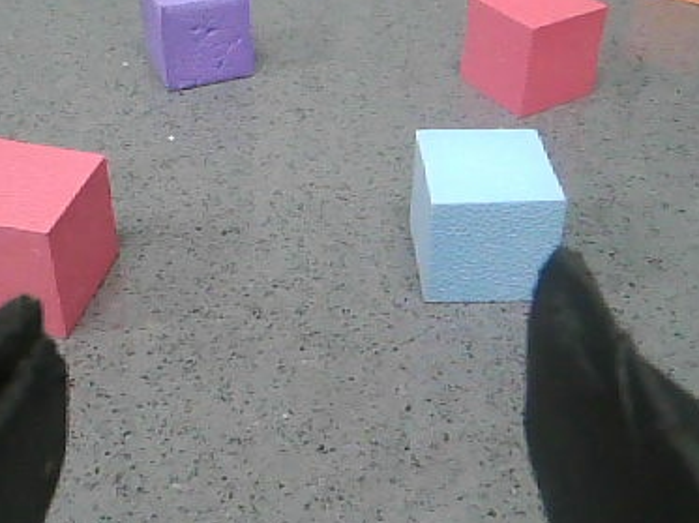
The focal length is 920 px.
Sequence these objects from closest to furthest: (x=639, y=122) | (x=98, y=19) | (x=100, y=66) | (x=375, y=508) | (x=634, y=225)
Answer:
(x=375, y=508)
(x=634, y=225)
(x=639, y=122)
(x=100, y=66)
(x=98, y=19)

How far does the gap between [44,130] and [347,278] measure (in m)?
0.225

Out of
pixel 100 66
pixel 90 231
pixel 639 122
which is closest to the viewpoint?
pixel 90 231

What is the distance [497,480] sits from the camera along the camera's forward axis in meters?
0.360

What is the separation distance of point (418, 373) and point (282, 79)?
26.9 cm

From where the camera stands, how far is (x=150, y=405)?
1.259 feet

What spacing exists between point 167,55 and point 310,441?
29.3 cm

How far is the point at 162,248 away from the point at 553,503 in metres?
0.371

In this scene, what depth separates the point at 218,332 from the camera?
0.416m

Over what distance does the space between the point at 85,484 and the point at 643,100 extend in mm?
409

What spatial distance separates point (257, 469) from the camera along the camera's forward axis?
1.185 feet

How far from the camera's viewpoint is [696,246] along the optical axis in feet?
1.540

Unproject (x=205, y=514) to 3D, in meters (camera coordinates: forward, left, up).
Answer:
(0.346, 0.053, -0.091)

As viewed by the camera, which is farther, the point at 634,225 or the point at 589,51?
the point at 589,51

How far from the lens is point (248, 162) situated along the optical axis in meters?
0.521

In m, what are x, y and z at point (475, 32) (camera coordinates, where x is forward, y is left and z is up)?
(0.568, -0.079, 0.143)

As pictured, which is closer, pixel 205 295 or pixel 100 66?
pixel 205 295

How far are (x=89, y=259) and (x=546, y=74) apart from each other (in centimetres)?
29.5

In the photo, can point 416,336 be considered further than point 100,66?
No

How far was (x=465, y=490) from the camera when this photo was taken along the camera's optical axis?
356 millimetres

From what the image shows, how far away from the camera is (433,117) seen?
22.13 inches

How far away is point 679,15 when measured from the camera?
0.678 metres

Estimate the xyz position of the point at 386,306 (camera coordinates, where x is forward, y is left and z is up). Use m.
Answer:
(0.432, -0.017, -0.021)
